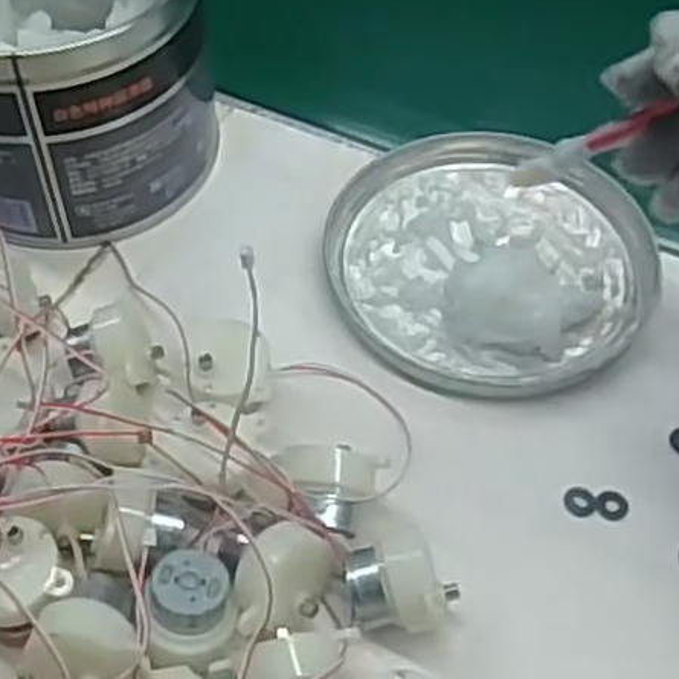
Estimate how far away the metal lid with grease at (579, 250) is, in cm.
41.0
